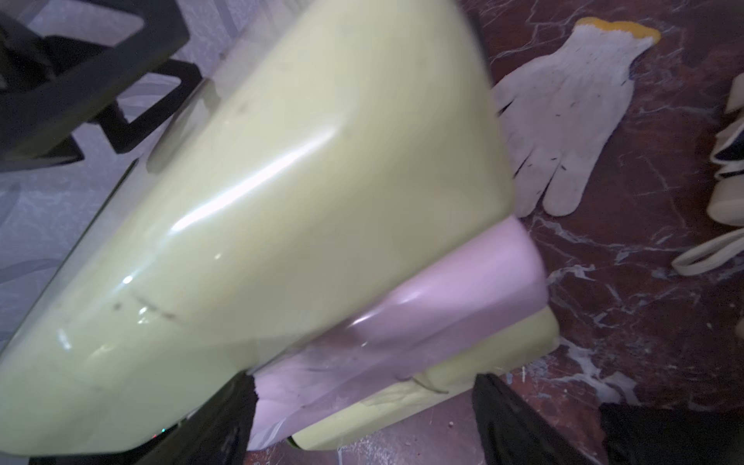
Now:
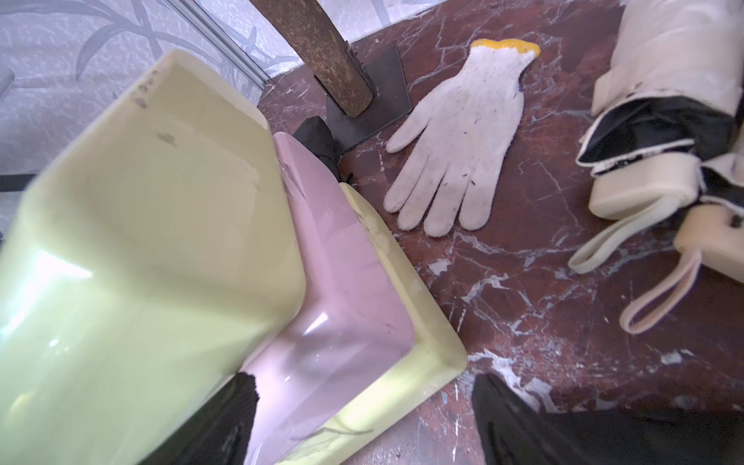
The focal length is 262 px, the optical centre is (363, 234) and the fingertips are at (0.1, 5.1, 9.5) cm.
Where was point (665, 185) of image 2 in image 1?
out of view
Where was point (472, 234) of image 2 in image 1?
[556, 220]
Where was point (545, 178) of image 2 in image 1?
[650, 173]
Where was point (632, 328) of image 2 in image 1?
out of view
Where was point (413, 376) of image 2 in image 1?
[505, 346]
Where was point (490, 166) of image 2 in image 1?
[586, 153]
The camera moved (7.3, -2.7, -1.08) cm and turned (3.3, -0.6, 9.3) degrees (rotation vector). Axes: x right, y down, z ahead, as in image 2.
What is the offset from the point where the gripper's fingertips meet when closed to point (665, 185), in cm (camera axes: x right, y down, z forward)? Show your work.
In image 1: out of view, so can't triangulate
Depth ≈ 15.3 cm
Right of the camera ≈ 17.7 cm
Down from the camera ≈ -2.7 cm
From the fingertips = (right, down, depth) - fingertips = (17.7, -2.7, 15.3) - (0.1, 5.1, 9.5) = (17.6, -7.8, 5.8) cm
Between the fingers? no
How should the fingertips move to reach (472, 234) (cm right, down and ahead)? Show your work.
In image 1: (556, 220)
Lens distortion: small
Without the rotation = (556, 220) rotated by (-3.3, 0.6, -9.3) degrees = (556, 204)
Disparity in x = 556 - 472 = 84 px
Pixels from centre = 556 - 363 = 193 px
Depth = (focal length × move right - pixels from centre × move ahead) / disparity = (262 × 7.3 - 193 × (-1.08)) / 84 = (1912.6 - (-208.44)) / 84 = 2121.04 / 84 = 25.3 cm
Right of the camera = (x - centre x) × depth / focal length = (472 - 363) × 25.3 / 262 = 10.5 cm
Down from the camera = (y - centre y) × depth / focal length = (234 - 234) × 25.3 / 262 = 0.0 cm
From the fingertips = (right, down, depth) - fingertips = (10.5, 0.0, 25.3) - (0.1, 5.1, 9.5) = (10.4, -5.1, 15.8) cm
Between the fingers? no
